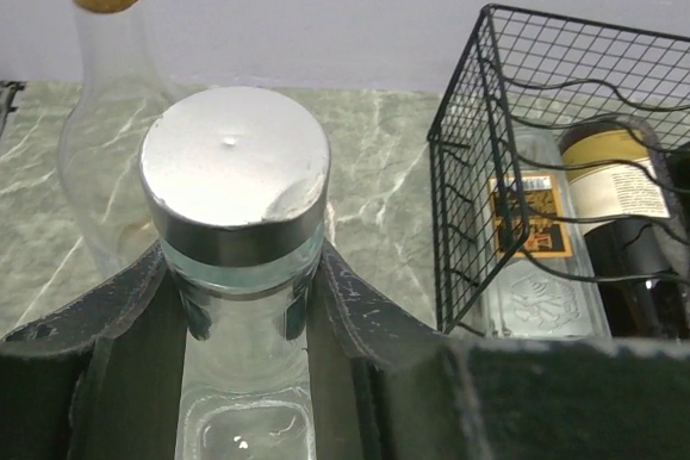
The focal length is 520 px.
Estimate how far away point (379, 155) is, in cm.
47.2
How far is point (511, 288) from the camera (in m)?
0.316
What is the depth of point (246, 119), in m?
0.093
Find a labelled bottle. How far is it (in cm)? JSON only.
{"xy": [656, 309], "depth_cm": 32.8}
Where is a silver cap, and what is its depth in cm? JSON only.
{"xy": [235, 156], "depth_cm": 8.8}
